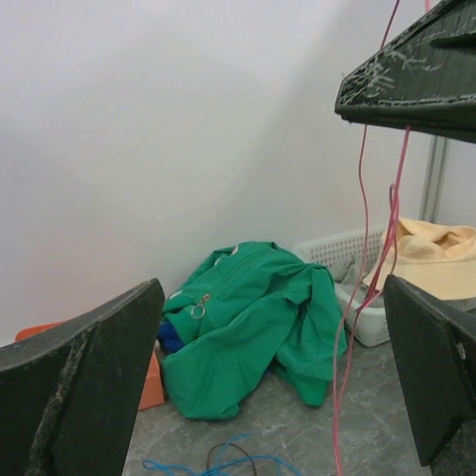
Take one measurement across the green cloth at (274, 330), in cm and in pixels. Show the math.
Real size ≈ 23.4 cm
Opposite edges: (177, 330), (335, 330)
Size in pixels = 335 - 177 = 158 px
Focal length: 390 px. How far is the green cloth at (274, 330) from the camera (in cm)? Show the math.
Distance = focal length · real size / size in pixels = 390 · 23.4 / 158 = 57.8 cm
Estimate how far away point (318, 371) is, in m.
0.537
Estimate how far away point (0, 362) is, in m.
0.072
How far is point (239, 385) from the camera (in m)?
0.540
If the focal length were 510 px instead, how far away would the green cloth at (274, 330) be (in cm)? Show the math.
Distance = focal length · real size / size in pixels = 510 · 23.4 / 158 = 75.5 cm
